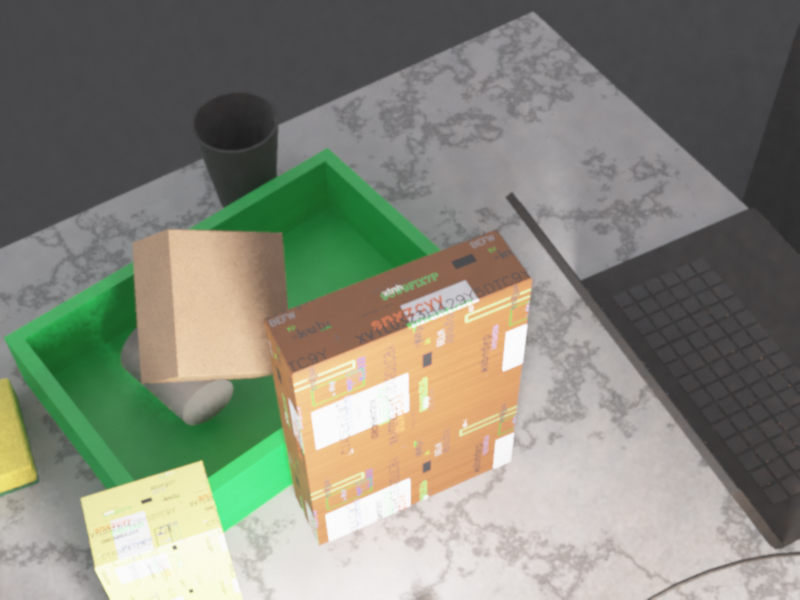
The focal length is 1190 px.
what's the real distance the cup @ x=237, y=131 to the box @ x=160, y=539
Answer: ~0.54 m.
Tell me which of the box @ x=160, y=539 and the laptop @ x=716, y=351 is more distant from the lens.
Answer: The laptop.
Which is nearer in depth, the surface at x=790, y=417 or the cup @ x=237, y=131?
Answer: The surface at x=790, y=417.
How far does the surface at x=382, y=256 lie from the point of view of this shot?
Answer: ~1.25 m.
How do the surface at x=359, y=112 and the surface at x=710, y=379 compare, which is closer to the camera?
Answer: The surface at x=710, y=379.
